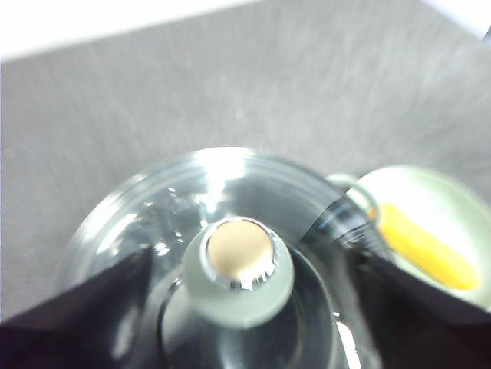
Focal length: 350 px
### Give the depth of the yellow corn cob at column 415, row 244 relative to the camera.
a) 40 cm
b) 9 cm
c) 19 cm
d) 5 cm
a)

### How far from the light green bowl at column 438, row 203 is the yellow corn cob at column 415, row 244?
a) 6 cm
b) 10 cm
b)

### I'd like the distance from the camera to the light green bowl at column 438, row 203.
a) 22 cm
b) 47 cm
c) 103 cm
b)

